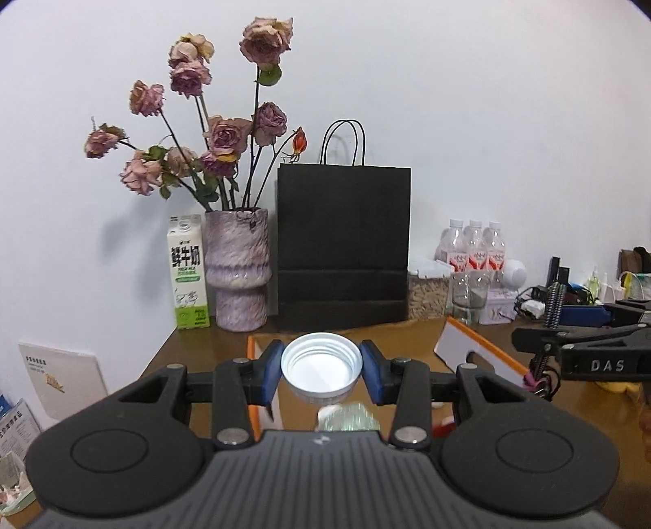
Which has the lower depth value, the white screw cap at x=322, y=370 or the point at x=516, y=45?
Pretty sure it's the white screw cap at x=322, y=370.
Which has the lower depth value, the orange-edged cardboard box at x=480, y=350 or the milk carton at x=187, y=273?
Pretty sure it's the orange-edged cardboard box.
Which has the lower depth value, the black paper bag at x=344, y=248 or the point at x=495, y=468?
Pretty sure it's the point at x=495, y=468.
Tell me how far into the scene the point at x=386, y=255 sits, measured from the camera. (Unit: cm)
Maybe 58.6 centimetres.
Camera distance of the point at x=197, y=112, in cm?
I'd say 58.6 centimetres.
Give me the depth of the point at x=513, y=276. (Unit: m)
It's roughly 0.683 metres from the lens.
